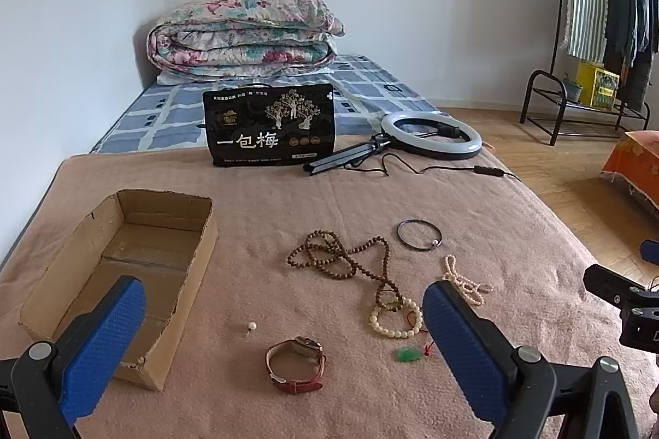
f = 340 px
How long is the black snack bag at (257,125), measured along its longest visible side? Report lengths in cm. Approx. 23.4 centimeters
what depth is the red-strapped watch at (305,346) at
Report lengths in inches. Approx. 12.1 inches
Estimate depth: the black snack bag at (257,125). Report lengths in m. Approx. 0.604 meters
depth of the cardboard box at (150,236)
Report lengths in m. Approx. 0.463 meters
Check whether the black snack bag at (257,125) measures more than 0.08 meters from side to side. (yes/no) Yes
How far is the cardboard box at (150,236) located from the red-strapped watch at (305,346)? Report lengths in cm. Approx. 27.9 centimeters
